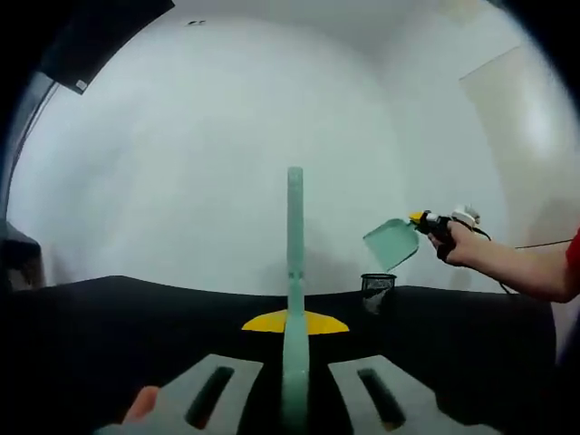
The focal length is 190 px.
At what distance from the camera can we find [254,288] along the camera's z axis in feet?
1.88

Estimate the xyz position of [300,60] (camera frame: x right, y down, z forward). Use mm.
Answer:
(20, -869, 746)

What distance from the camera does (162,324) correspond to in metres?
0.22

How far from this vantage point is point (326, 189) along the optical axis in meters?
0.69

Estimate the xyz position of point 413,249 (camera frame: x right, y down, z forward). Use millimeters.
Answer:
(298, 68, 418)

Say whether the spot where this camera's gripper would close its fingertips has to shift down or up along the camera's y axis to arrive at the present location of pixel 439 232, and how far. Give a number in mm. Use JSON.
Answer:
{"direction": "up", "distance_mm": 28}

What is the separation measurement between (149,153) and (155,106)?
0.23 metres

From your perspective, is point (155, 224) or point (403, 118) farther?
point (403, 118)

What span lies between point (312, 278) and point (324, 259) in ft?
0.27

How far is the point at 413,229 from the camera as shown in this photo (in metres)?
0.45

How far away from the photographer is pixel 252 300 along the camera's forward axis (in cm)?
49.7

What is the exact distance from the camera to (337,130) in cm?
74.6

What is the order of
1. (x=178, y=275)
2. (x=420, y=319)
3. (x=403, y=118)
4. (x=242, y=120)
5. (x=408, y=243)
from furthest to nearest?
(x=403, y=118), (x=242, y=120), (x=178, y=275), (x=408, y=243), (x=420, y=319)

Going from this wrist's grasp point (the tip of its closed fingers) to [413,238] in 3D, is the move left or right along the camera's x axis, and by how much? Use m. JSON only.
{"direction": "right", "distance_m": 0.309}

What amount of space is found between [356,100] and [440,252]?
85.5 cm

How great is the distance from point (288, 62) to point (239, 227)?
0.85m

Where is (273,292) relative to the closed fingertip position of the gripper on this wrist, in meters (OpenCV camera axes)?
(-0.073, 0.175, 0.467)

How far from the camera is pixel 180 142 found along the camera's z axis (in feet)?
1.75

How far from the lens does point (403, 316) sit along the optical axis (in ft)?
1.14

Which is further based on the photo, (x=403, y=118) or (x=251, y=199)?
(x=403, y=118)

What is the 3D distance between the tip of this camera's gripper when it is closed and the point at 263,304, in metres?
0.39

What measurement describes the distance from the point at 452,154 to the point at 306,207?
67.1cm

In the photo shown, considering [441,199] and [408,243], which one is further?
[441,199]

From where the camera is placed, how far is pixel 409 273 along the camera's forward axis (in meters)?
0.78

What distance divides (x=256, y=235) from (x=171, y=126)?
0.52 m

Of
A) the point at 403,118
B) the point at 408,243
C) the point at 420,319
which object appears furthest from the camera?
the point at 403,118

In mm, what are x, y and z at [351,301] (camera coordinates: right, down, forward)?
(166, 238, 531)
